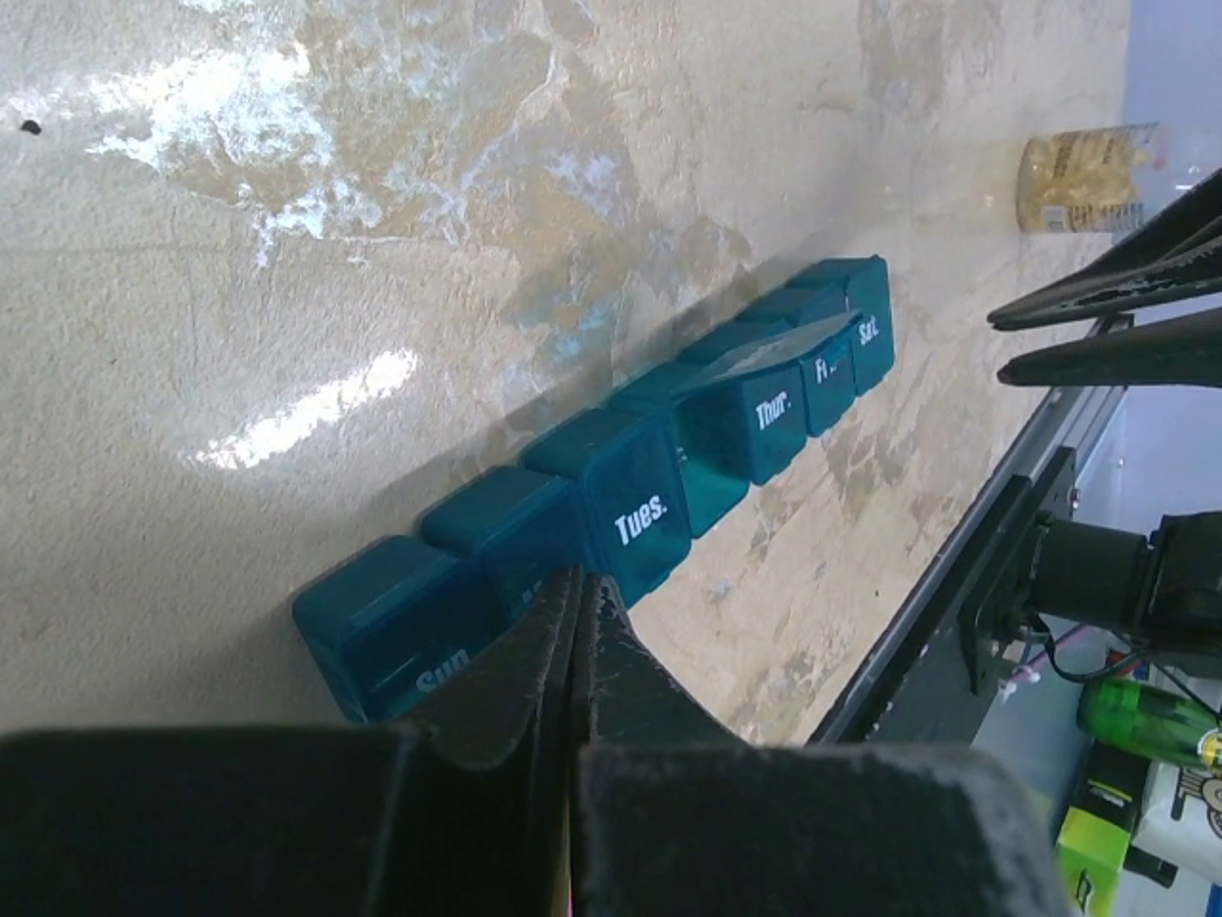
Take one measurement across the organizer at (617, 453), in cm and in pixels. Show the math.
Actual span ~ 4.2 cm
Edge pixels: (577, 417), (677, 562)
Span in pixels = sqrt((677 - 577)**2 + (562 - 417)**2) = 176 px
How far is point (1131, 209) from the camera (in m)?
0.366
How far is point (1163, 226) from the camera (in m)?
0.193
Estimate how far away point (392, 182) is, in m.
0.135
